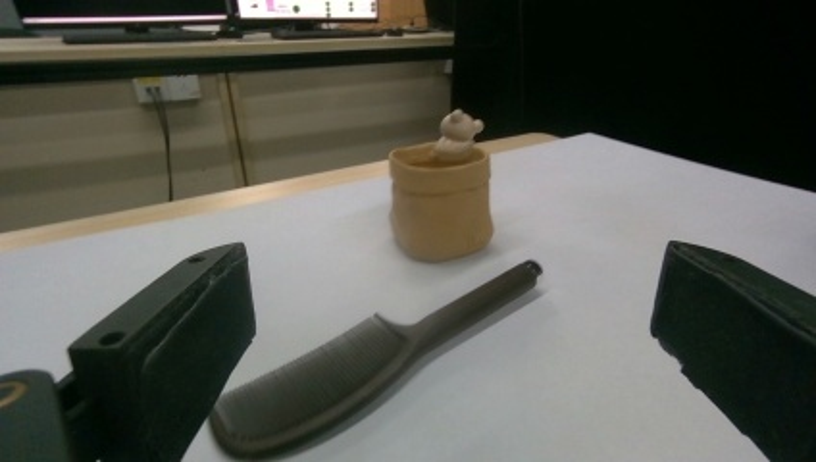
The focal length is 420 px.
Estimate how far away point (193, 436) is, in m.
0.068
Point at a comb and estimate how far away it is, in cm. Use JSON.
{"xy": [280, 410], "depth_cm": 19.7}
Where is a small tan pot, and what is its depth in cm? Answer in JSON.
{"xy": [439, 191], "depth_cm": 29.4}
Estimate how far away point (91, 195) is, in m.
1.209
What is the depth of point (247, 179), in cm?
147.7
